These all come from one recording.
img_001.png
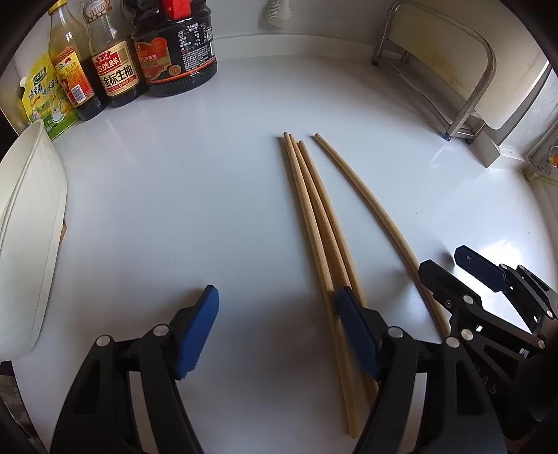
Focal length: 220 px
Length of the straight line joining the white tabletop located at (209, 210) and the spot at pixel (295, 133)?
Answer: 103 mm
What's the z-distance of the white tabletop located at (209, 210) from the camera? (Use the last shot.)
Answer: 144 mm
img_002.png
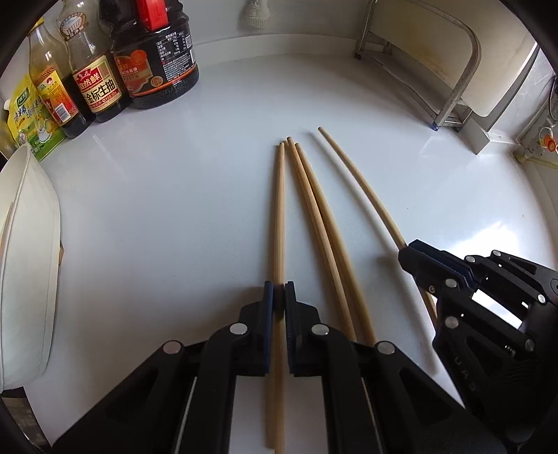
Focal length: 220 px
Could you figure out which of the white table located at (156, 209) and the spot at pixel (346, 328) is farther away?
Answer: The white table located at (156, 209)
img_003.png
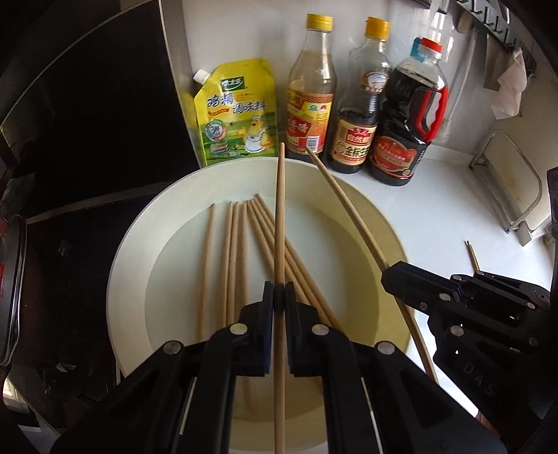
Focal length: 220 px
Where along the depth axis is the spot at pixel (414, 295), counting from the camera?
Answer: 104 mm
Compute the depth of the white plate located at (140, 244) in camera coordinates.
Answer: 200 mm
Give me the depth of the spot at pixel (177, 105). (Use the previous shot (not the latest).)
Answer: 199 mm
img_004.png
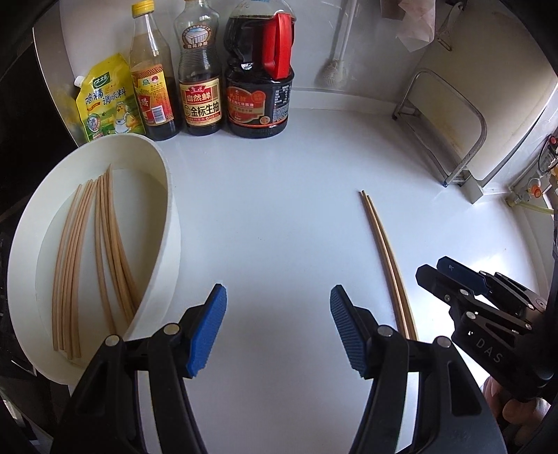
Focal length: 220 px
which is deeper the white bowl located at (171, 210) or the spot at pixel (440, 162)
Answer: The spot at pixel (440, 162)
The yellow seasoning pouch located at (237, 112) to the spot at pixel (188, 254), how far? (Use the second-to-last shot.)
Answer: 223 mm
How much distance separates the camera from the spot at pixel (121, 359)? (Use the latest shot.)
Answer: 52 mm
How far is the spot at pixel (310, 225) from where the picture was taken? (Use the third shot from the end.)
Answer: 147 mm
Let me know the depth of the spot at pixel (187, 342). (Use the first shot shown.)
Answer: 72 mm
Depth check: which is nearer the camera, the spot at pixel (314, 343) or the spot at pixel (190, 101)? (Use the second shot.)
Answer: The spot at pixel (314, 343)
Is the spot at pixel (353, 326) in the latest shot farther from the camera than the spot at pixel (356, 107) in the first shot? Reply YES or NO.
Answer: NO
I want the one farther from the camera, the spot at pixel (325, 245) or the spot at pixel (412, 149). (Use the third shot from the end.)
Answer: The spot at pixel (412, 149)
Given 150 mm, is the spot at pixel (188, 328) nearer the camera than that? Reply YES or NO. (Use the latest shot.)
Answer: YES
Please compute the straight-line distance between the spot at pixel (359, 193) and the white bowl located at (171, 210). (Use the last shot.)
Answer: 239 mm
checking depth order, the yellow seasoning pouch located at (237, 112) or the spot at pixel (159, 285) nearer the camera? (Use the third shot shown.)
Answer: The spot at pixel (159, 285)
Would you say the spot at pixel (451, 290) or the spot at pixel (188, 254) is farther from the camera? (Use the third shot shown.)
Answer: The spot at pixel (188, 254)
